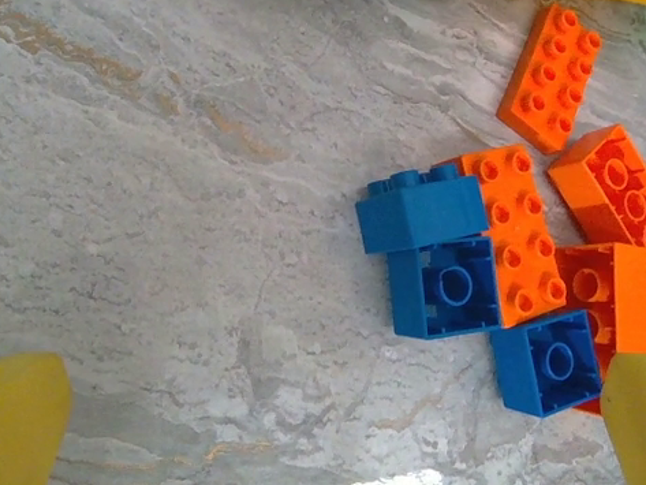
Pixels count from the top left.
Considering only horizontal position, should the small blue lego seen at (444,284) be moved right or left to be centred in the frame?
(A) left
(B) right
Answer:
A
Moving 0.2 metres along the pointing direction, do the gripper's fingertips overshoot the small blue lego seen at (444,284)?
(A) No
(B) Yes
Answer:
B
